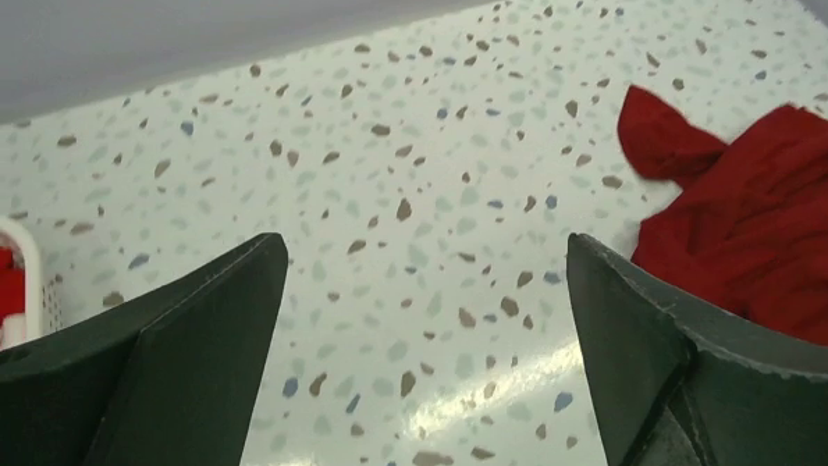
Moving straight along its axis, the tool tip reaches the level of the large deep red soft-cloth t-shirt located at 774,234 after 19 cm.
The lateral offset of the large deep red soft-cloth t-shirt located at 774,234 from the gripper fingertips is 30 cm right.
